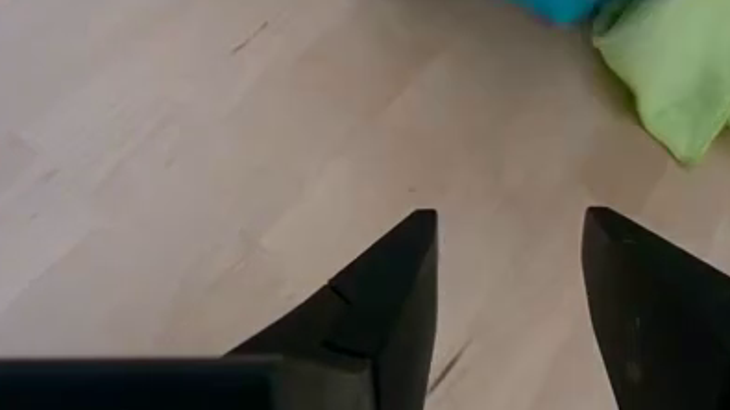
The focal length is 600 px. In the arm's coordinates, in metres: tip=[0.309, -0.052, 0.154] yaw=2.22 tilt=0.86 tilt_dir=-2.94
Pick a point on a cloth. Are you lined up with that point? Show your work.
Cloth: at (710, 41)
Spot straight below the gripper: (296, 324)
Offset right in the image ≈ 0.229 m
Offset up in the image ≈ 0.176 m
Image right, in the arm's axes = (cos(yaw), sin(yaw)) = (cos(2.22), sin(2.22)) = (-0.605, 0.797)
Image up, in the arm's axes = (-sin(yaw), cos(yaw)) = (-0.797, -0.605)
Move = offset right × image right + offset up × image up = 0.229 × (-0.605, 0.797) + 0.176 × (-0.797, -0.605) = (-0.279, 0.076) m
Goal = tip + move = (0.309, -0.052) + (-0.279, 0.076) = (0.030, 0.024) m
Distance to move = √((-0.279)² + 0.076²) = 0.289 m
Lined up (within 0.02 m)? 0.289 ≥ 0.02, so no
